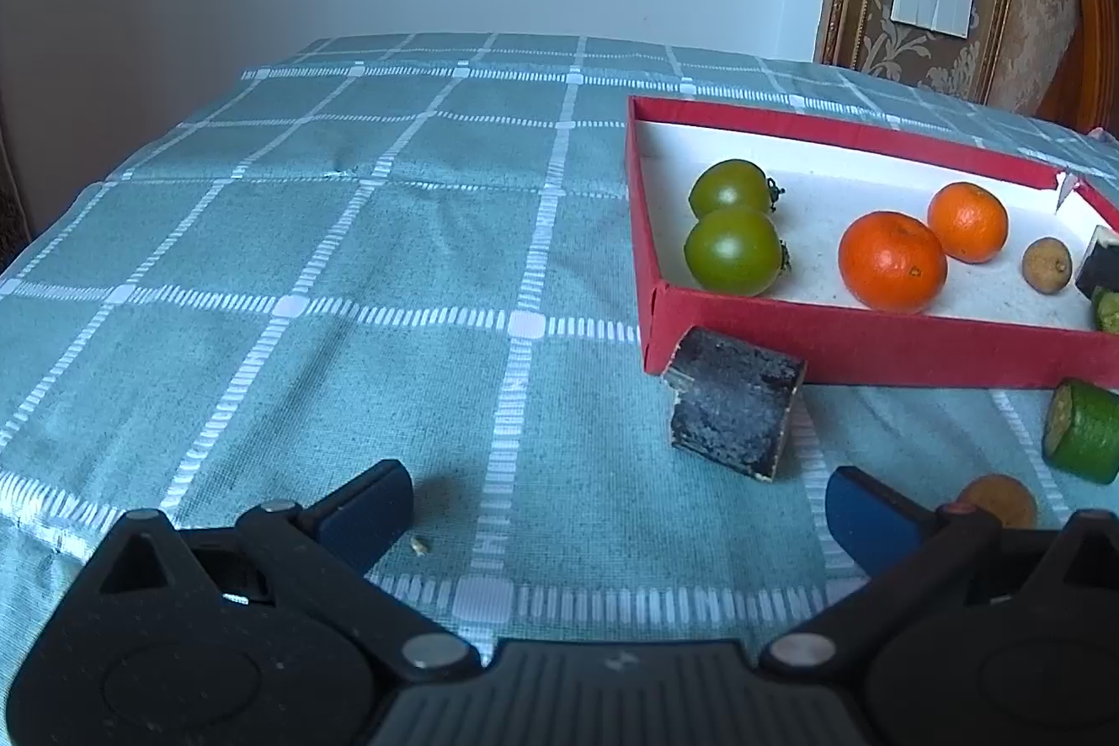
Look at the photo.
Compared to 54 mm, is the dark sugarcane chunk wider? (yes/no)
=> no
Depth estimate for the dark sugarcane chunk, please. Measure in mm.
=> ~156 mm
